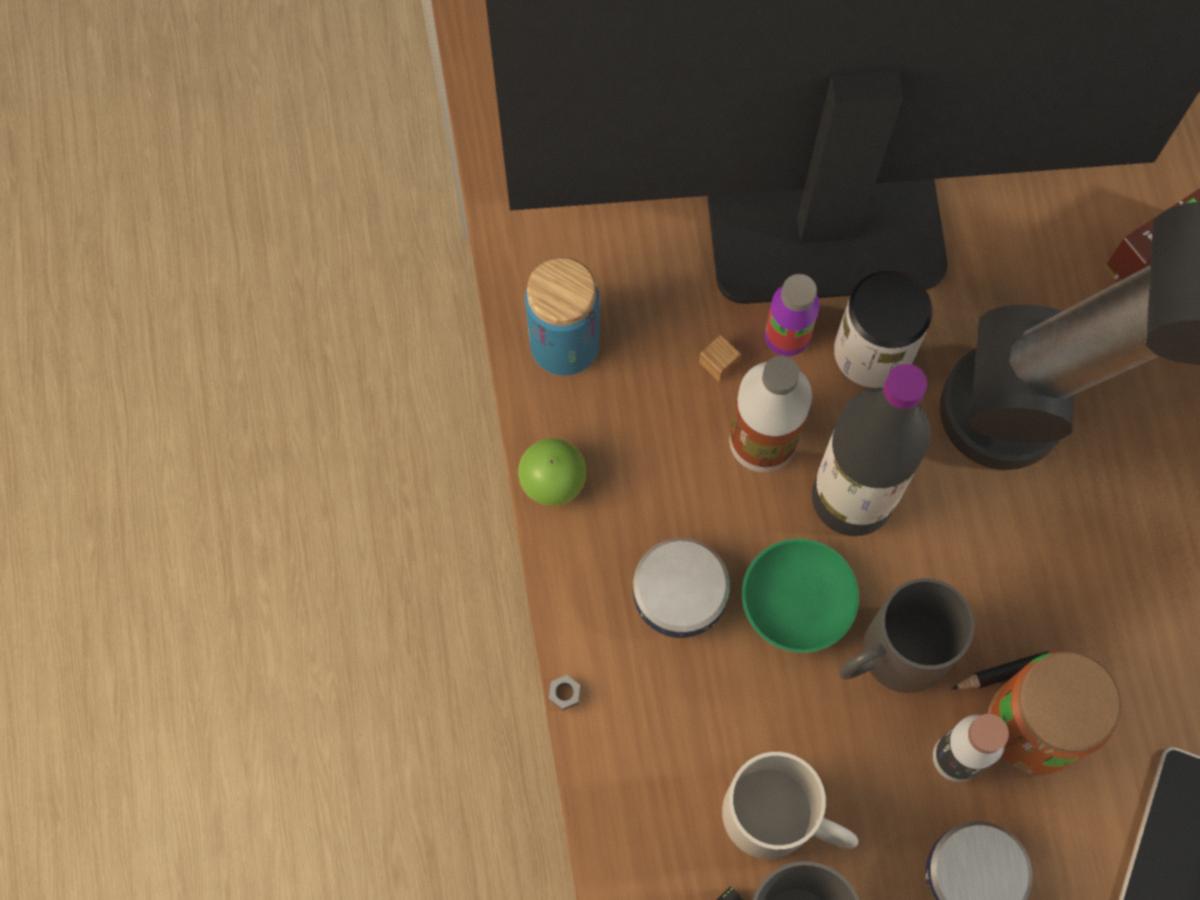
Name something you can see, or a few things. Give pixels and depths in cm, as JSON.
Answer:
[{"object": "marker", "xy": [996, 673], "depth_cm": 155.1}, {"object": "nut", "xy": [569, 702], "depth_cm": 154.5}]

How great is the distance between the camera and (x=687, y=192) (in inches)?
63.80

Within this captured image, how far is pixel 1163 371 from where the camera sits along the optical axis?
1.653 metres

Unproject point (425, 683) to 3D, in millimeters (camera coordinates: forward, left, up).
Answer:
(2252, 222, -297)

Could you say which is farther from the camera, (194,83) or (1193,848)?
(194,83)

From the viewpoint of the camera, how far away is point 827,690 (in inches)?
61.47

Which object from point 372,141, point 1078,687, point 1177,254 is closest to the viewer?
point 1177,254

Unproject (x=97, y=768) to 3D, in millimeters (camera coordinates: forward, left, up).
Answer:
(2220, 631, -400)

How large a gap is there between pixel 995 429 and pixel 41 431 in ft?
4.453

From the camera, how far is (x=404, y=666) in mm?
2259

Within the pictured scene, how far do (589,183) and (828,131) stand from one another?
0.231 meters

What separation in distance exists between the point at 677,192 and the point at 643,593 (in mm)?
369

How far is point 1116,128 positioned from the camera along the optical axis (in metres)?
1.569

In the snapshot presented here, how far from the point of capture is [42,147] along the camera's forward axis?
248.9 cm

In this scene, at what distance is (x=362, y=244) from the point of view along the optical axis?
8.010 ft

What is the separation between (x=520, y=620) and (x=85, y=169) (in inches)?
35.16

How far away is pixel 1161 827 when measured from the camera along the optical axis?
1.516 m
